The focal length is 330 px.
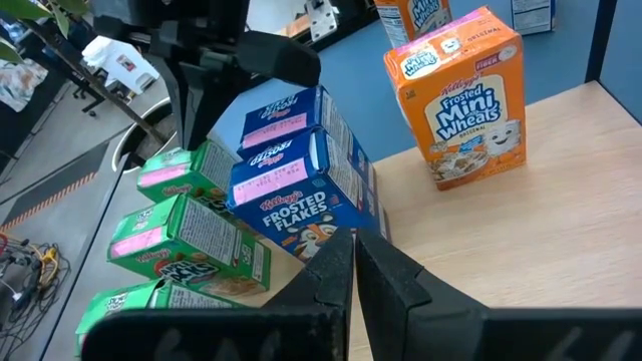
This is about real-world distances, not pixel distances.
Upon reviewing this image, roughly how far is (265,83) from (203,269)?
437 mm

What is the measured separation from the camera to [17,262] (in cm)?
257.9

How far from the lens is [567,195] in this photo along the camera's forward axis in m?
0.233

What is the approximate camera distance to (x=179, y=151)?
0.914ft

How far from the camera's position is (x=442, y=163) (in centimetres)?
25.0

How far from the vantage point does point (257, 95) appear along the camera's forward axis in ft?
1.982

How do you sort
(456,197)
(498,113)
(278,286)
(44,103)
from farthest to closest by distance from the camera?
(44,103) → (278,286) → (456,197) → (498,113)

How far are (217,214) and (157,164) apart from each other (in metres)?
0.070

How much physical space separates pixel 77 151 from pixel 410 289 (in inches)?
172.79

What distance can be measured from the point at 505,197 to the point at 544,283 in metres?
0.069

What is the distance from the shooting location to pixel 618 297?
0.190 meters

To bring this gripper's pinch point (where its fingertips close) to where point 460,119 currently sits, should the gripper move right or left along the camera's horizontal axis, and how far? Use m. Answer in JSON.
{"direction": "right", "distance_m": 0.082}

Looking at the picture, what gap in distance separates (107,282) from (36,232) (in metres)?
1.504

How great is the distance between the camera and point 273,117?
242 mm

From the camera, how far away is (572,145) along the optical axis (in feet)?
0.819

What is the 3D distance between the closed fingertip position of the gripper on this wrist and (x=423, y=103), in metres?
0.129

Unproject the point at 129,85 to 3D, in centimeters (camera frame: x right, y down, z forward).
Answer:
(-214.4, -108.2, 356.2)

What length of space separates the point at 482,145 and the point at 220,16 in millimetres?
213

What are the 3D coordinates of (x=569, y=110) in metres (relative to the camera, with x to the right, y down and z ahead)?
(0.203, -0.060, 0.266)

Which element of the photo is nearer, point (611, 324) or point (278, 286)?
point (611, 324)

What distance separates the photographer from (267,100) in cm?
57.8

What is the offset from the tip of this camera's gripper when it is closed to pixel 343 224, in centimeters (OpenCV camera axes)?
(0.4, 1.0, 12.0)

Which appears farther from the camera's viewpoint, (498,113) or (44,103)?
(44,103)

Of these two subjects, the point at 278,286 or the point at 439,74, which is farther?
the point at 278,286

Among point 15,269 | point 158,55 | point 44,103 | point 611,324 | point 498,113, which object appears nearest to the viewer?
point 611,324

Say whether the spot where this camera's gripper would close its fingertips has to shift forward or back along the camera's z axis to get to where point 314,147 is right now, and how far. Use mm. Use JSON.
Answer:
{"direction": "forward", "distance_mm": 88}

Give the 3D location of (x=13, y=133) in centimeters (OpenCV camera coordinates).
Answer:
(-423.3, -67.8, 439.1)
